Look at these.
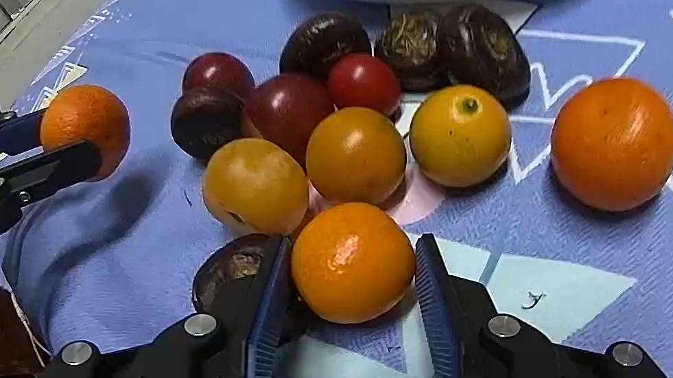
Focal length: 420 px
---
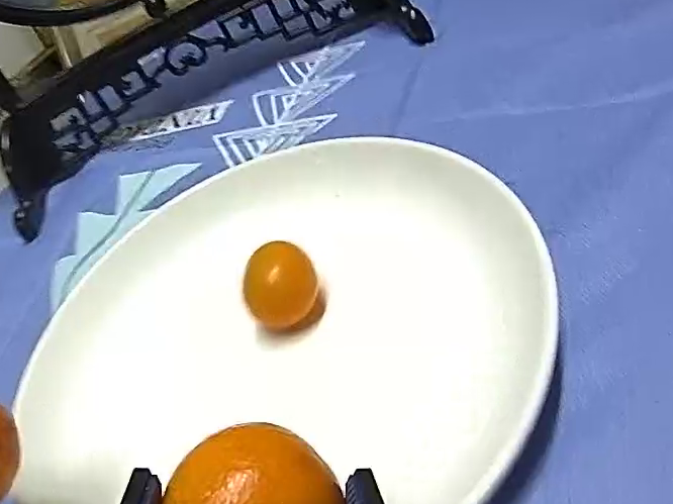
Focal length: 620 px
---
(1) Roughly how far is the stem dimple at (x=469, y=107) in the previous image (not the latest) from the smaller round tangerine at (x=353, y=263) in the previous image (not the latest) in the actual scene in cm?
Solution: 6.3 centimetres
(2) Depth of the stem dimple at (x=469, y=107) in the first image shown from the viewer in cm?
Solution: 13.4 centimetres
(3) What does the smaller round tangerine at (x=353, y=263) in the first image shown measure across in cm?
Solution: 3.4 centimetres
